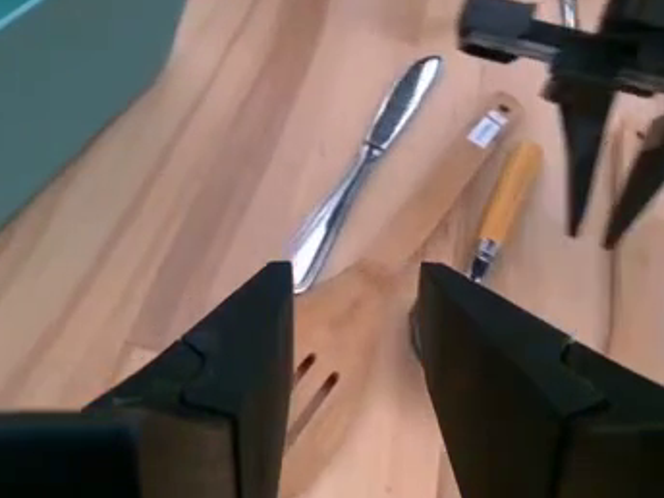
**Advance the TCP 30 cm along its approach direction: would it remain short of the silver utensil at 321,228? Write 1 for yes and 0 for no.**
0

